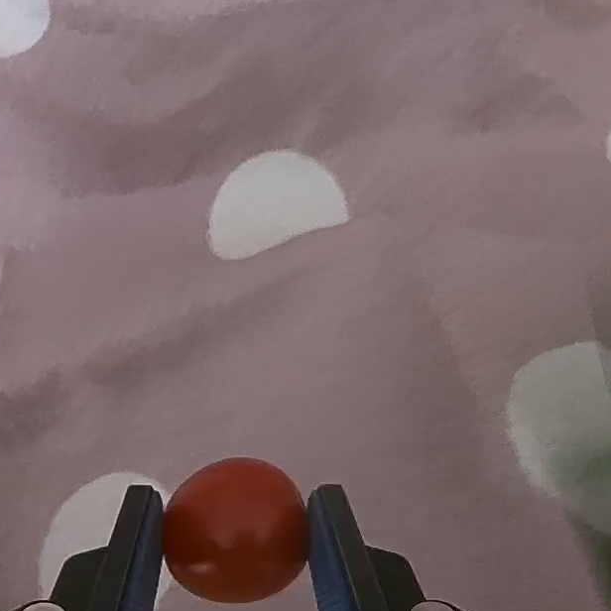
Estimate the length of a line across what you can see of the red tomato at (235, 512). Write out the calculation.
Real span ~ 2.9 cm
Opposite edges: (235, 458), (235, 602)
Apparent span = 602 - 458 = 144 px
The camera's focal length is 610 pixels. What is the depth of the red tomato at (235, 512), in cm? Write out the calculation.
Distance = focal length * real span / apparent span = 610 * 2.9 / 144 = 12.3 cm
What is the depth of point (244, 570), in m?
0.111
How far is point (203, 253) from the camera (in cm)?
29.4
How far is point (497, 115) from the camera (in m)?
0.265
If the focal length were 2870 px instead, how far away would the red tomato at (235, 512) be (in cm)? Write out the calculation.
Distance = focal length * real span / apparent span = 2870 * 2.9 / 144 = 57.8 cm
